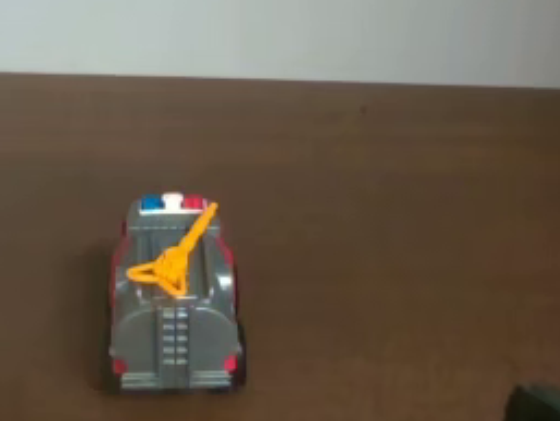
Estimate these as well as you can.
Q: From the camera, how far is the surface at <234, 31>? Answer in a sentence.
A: The depth of the surface at <234, 31> is 59.3 centimetres.
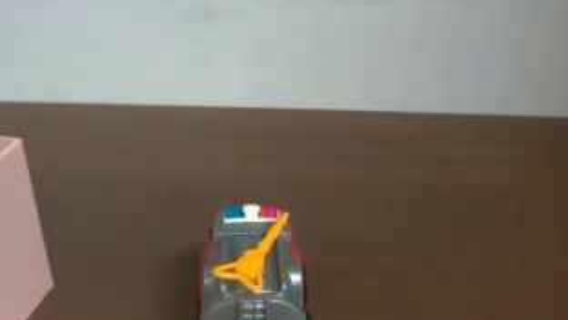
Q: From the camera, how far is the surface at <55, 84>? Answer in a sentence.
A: The depth of the surface at <55, 84> is 61.6 centimetres.
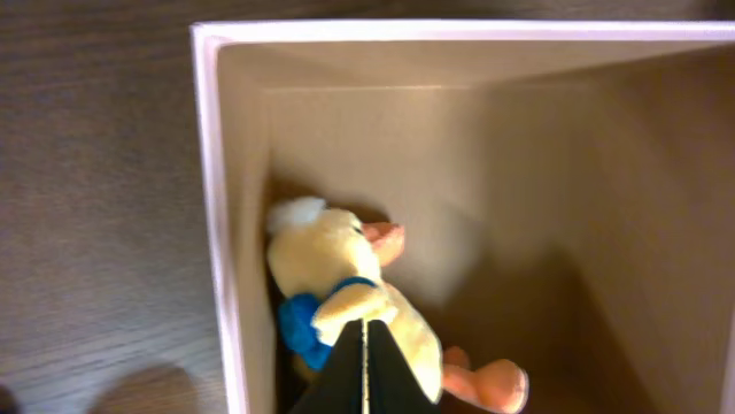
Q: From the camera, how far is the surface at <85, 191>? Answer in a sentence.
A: The depth of the surface at <85, 191> is 19.7 centimetres.
